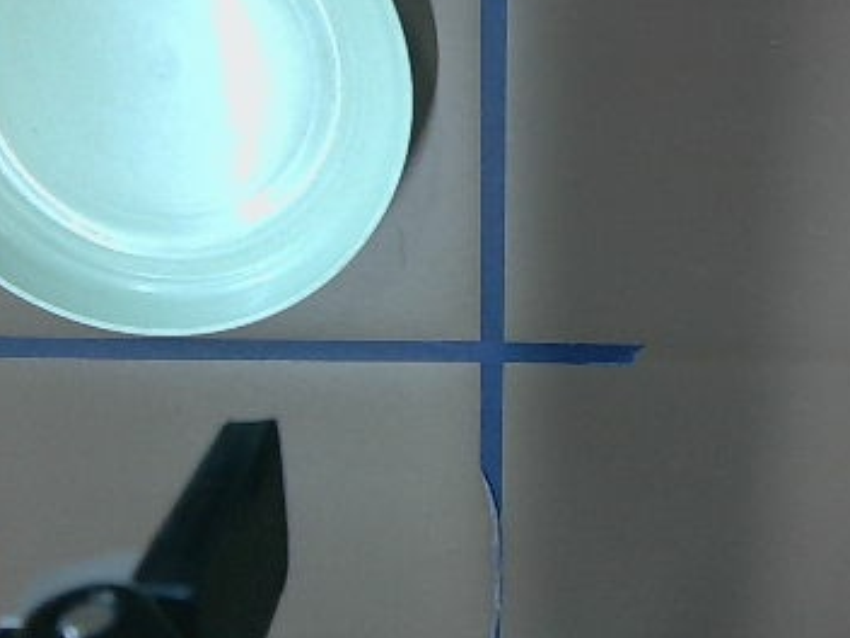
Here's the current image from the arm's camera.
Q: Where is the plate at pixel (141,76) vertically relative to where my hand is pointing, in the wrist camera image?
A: Up: 1.8 cm
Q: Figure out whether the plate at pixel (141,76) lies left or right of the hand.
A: Left
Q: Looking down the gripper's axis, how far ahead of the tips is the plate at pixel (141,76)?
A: 27.2 cm
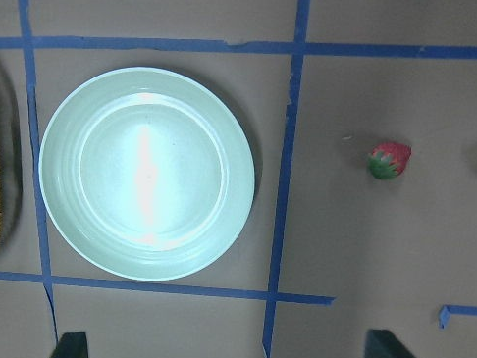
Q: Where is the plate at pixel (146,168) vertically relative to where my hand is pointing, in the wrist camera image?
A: Up: 3.9 cm
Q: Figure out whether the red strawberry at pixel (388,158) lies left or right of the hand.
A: Right
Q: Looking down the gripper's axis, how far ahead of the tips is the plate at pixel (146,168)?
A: 28.3 cm
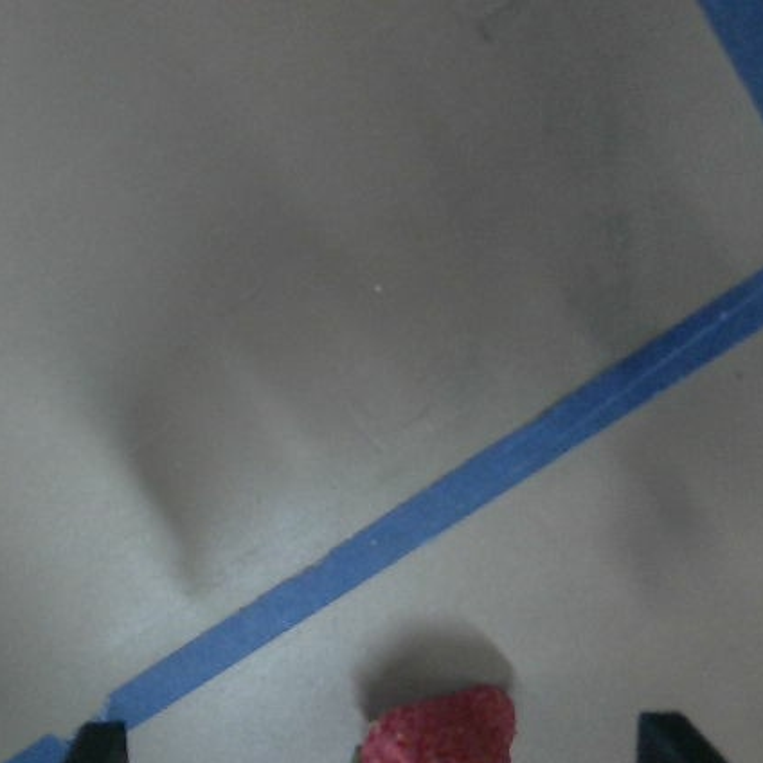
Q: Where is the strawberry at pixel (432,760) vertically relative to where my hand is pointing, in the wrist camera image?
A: Down: 0.3 cm
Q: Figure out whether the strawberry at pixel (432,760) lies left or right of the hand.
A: Right
